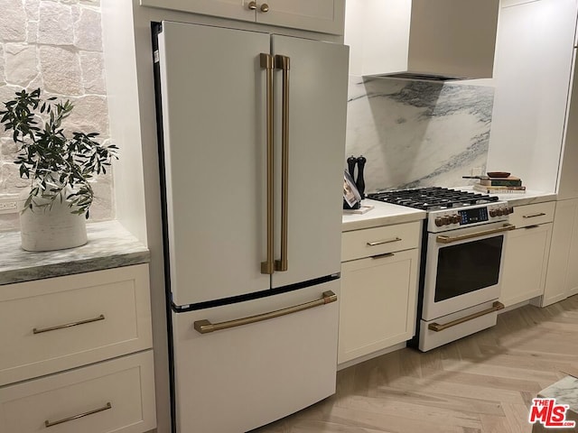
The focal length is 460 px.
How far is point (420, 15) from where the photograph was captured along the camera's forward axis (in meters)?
2.51

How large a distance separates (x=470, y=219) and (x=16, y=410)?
2.36 m

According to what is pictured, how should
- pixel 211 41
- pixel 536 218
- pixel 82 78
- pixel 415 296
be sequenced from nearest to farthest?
pixel 211 41
pixel 82 78
pixel 415 296
pixel 536 218

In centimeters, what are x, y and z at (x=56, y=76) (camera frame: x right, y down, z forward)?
(-99, -60, 195)

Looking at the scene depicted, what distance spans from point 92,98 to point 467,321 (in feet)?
8.11

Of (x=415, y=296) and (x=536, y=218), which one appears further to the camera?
(x=536, y=218)

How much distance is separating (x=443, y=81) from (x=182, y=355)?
2.53m

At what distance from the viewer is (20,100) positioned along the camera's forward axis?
1558 millimetres

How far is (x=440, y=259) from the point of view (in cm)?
258

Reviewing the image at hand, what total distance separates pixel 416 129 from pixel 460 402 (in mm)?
1761

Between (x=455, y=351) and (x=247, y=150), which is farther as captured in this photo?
(x=455, y=351)

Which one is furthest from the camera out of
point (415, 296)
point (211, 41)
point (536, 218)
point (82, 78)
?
point (536, 218)

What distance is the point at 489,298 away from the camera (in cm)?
294

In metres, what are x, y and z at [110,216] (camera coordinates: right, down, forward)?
(-0.84, 0.00, 2.15)

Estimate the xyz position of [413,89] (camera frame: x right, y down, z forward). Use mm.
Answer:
(836, -854, 3072)

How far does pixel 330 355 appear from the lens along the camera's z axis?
84.7 inches

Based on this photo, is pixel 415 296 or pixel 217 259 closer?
pixel 217 259

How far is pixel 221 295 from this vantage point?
1745 mm

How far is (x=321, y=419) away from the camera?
2125 mm

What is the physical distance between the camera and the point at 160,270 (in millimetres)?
1723

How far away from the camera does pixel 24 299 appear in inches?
58.7

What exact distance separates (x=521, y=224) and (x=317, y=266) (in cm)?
185

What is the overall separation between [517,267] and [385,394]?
4.90 feet
